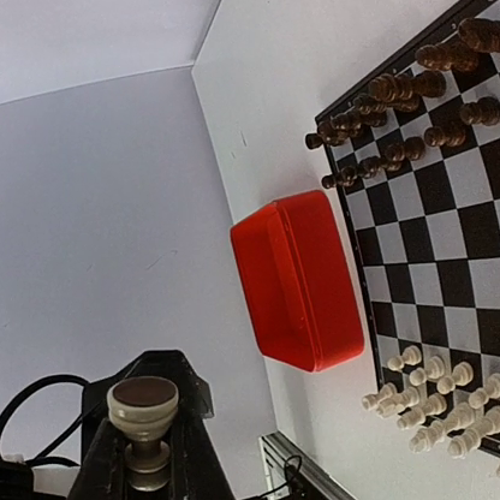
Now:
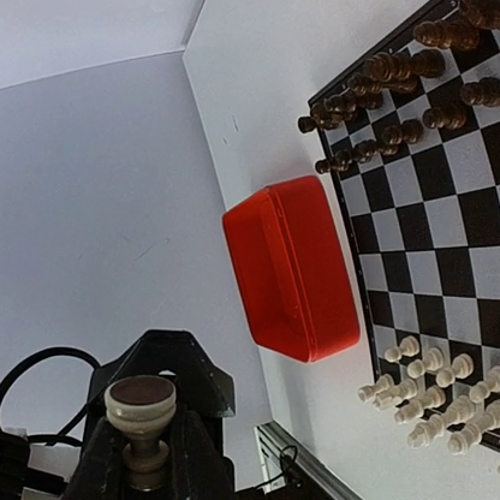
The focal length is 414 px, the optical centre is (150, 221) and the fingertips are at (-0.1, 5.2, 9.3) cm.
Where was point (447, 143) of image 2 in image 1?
[448, 160]
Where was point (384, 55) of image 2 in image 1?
[387, 77]
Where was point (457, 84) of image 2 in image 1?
[457, 104]
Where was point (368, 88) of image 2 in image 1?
[372, 107]
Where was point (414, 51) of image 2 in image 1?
[416, 71]
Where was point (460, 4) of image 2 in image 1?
[460, 28]
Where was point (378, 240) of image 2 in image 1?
[381, 253]
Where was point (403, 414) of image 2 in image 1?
[405, 420]
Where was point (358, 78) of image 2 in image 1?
[363, 98]
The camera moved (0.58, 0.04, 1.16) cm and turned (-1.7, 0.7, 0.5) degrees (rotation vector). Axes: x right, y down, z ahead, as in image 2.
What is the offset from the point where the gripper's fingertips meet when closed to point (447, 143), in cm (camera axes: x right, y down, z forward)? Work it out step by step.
In image 1: (448, 160)
Lens distortion: too large to triangulate
Estimated depth ~ 19.7 cm
Right of the camera ~ 17.5 cm
Down from the camera ~ -4.6 cm
Offset = (right, down, depth) - fingertips = (17.5, -4.6, 19.7) - (-0.1, 5.2, 9.3) = (17.6, -9.8, 10.4) cm
Is that point where the fingertips would close? no
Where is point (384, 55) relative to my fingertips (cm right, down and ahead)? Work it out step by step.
In image 1: (387, 77)
Lens distortion: too large to triangulate
Estimated depth ~ 17.9 cm
Right of the camera ~ 12.1 cm
Down from the camera ~ -8.6 cm
Offset = (right, down, depth) - fingertips = (12.1, -8.6, 17.9) - (-0.1, 5.2, 9.3) = (12.2, -13.8, 8.6) cm
Is that point where the fingertips would close? no
